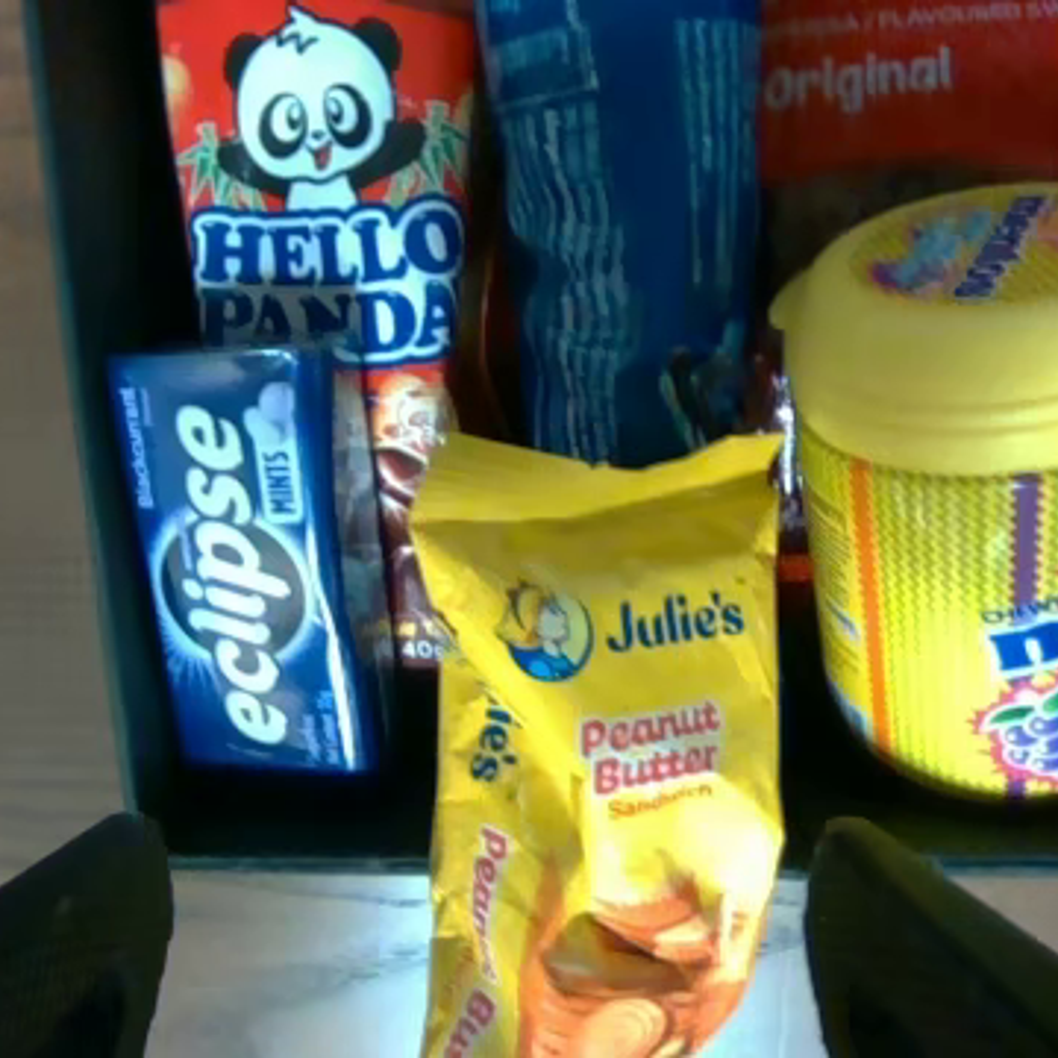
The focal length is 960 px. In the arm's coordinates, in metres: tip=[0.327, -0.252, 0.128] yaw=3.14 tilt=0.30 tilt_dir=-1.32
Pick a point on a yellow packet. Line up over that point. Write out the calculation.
Yellow packet: pixel (595, 568)
Spot straight below the gripper: (499, 709)
Gap right in the image ≈ 0.013 m
Gap up in the image ≈ 0.023 m
Image right, in the arm's axes = (cos(yaw), sin(yaw)) = (cos(3.14), sin(3.14)) = (-1.000, 0.002)
Image up, in the arm's axes = (-sin(yaw), cos(yaw)) = (-0.002, -1.000)
Move = gap right × image right + gap up × image up = 0.013 × (-1.000, 0.002) + 0.023 × (-0.002, -1.000) = (-0.013, -0.023) m
Goal = tip + move = (0.327, -0.252) + (-0.013, -0.023) = (0.314, -0.275) m
Length of the move = √((-0.013)² + (-0.023)²) = 0.026 m
Lined up already (within 0.02 m)? 0.026 ≥ 0.02, so no
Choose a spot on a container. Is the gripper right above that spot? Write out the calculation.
Container: pixel (997, 324)
Spot straight below the gripper: (499, 709)
Gap right in the image ≈ 0.063 m
Gap up in the image ≈ 0.056 m
Image right, in the arm's axes = (cos(yaw), sin(yaw)) = (cos(3.14), sin(3.14)) = (-1.000, 0.002)
Image up, in the arm's axes = (-sin(yaw), cos(yaw)) = (-0.002, -1.000)
Move = gap right × image right + gap up × image up = 0.063 × (-1.000, 0.002) + 0.056 × (-0.002, -1.000) = (-0.063, -0.056) m
Goal = tip + move = (0.327, -0.252) + (-0.063, -0.056) = (0.264, -0.308) m
Length of the move = √((-0.063)² + (-0.056)²) = 0.084 m
Lined up (within 0.02 m)? 0.084 ≥ 0.02, so no
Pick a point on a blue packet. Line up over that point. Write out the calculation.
Blue packet: pixel (242, 415)
Spot straight below the gripper: (499, 709)
Gap right in the image ≈ -0.041 m
Gap up in the image ≈ 0.043 m
Image right, in the arm's axes = (cos(yaw), sin(yaw)) = (cos(3.14), sin(3.14)) = (-1.000, 0.002)
Image up, in the arm's axes = (-sin(yaw), cos(yaw)) = (-0.002, -1.000)
Move = gap right × image right + gap up × image up = -0.041 × (-1.000, 0.002) + 0.043 × (-0.002, -1.000) = (0.041, -0.043) m
Goal = tip + move = (0.327, -0.252) + (0.041, -0.043) = (0.368, -0.295) m
Length of the move = √(0.041² + (-0.043)²) = 0.059 m
Lined up already (within 0.02 m)? 0.059 ≥ 0.02, so no
